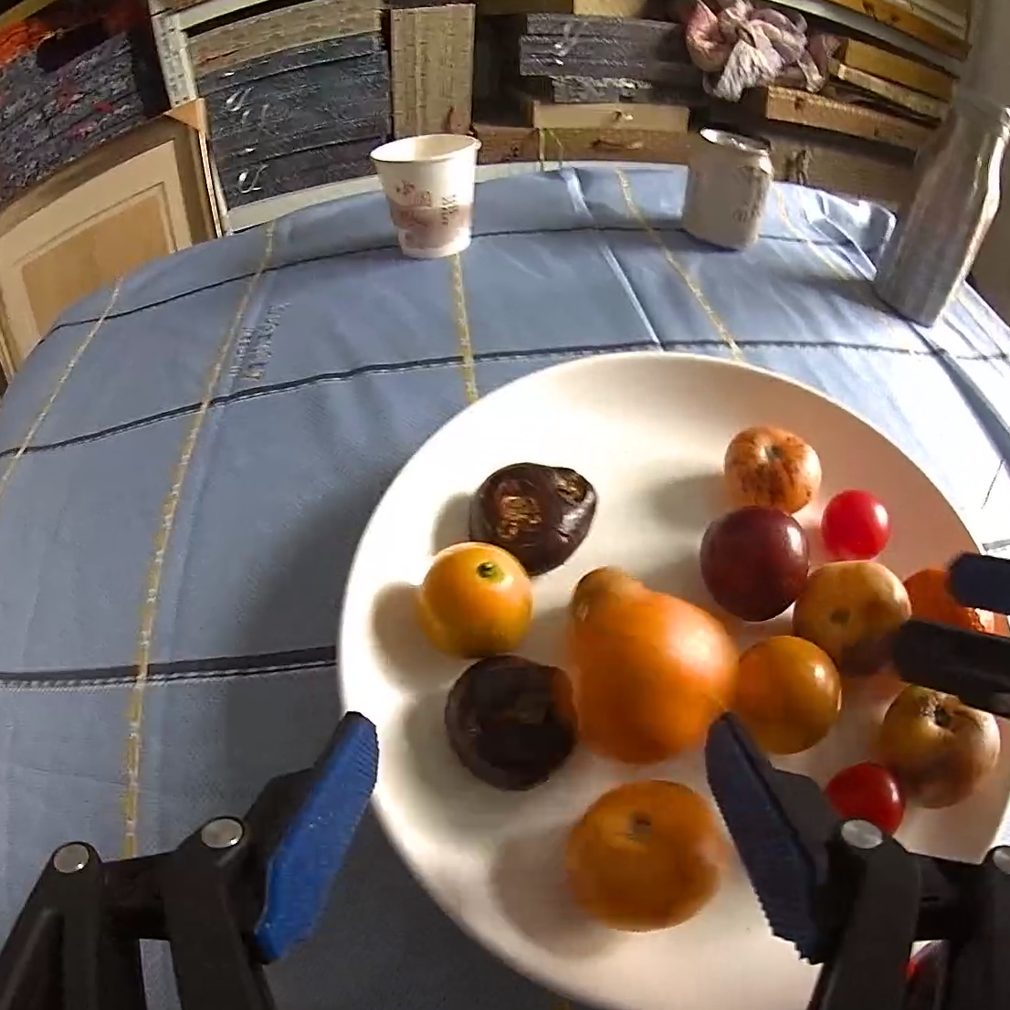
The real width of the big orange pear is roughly 4.8 centimetres.
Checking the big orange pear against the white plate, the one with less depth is the big orange pear.
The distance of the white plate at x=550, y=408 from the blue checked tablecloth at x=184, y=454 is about 19.6 centimetres.
